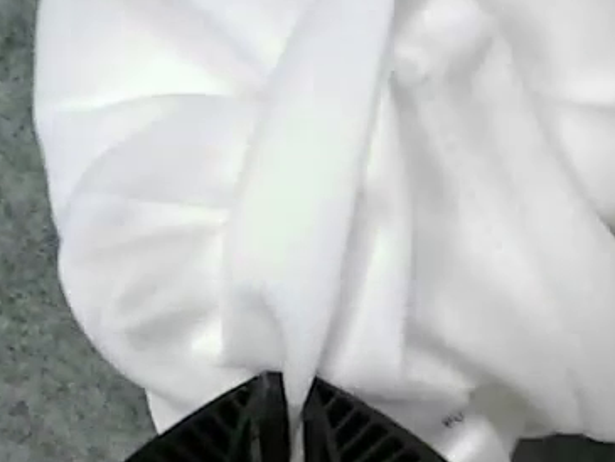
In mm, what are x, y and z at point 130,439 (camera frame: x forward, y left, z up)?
(178, 41, -49)

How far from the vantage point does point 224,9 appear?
0.507 feet

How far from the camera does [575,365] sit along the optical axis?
153mm

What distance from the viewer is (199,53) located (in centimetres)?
15.6

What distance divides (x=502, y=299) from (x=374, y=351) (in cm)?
2.8

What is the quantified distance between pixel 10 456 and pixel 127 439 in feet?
0.087

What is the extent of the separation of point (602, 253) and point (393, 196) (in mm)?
43

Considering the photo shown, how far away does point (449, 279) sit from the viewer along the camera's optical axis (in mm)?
150

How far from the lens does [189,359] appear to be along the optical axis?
0.155 m

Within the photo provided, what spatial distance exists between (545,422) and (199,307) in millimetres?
76

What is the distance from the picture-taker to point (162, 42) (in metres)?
0.156

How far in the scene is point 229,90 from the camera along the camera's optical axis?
15.6cm

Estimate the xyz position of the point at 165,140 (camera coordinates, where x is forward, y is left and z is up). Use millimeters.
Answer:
(152, 28, 18)

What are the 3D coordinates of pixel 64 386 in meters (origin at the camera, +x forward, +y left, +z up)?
(0.176, 0.056, -0.036)

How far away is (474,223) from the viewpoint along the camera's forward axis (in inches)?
5.93

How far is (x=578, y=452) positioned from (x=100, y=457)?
0.113 meters

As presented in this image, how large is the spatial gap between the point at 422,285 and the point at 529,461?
6.1 centimetres

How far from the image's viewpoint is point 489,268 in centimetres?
15.1
